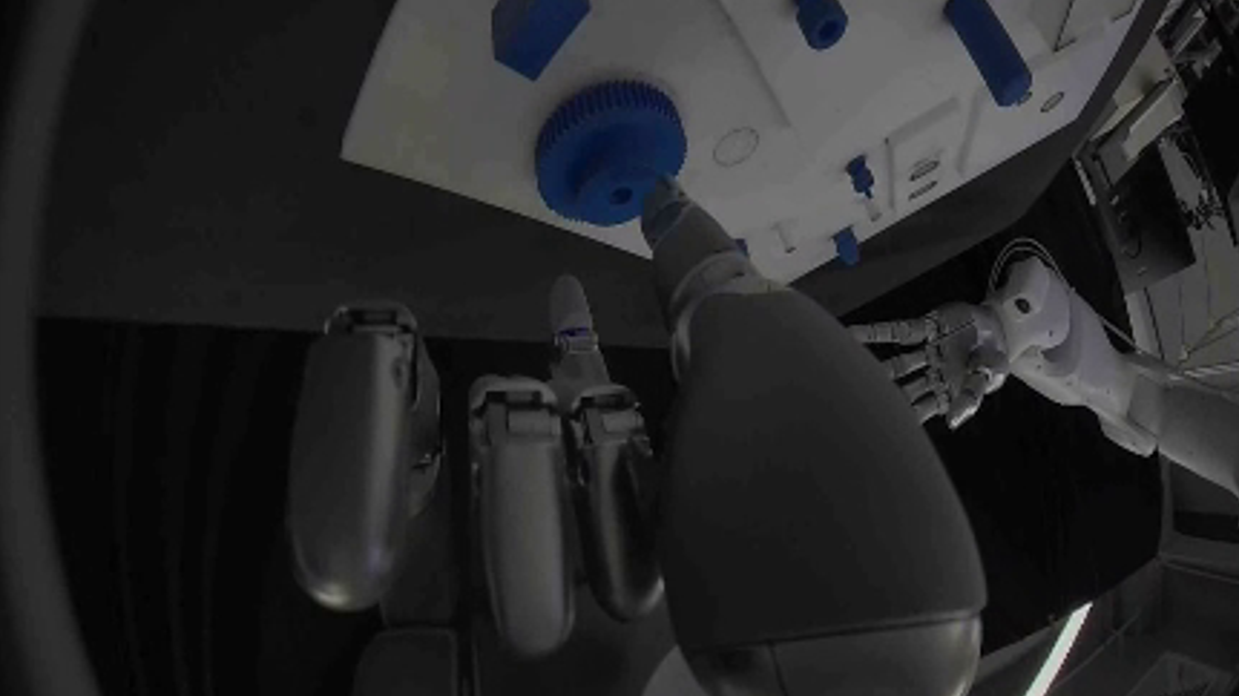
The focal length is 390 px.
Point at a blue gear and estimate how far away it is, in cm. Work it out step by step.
Pixel: (599, 156)
Edges: (554, 208), (662, 92)
Span in the image = √((662 − 554)² + (208 − 92)²) = 158 px
Real span ≈ 5.6 cm
Depth = focal length × real span / span in the image = 390 × 5.6 / 158 = 13.8 cm
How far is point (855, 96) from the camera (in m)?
0.14
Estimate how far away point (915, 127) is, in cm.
19.4
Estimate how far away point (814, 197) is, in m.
0.25
